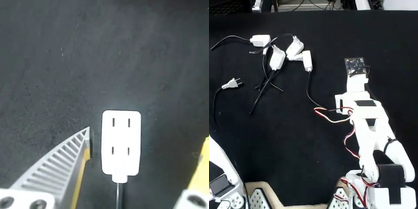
range to the white outlet block at <120, 143>:
14.0 cm
closer one (pixel <30, 180>, pixel <198, 30>):
pixel <30, 180>
point-to-point distance pixel <22, 46>–pixel <52, 109>:
6.2 cm
depth reading for pixel <22, 46>:
17.5 cm
real distance the white outlet block at <120, 143> to pixel <24, 164>:
8.5 cm
measured distance pixel <159, 159> to pixel <138, 23>:
11.6 cm
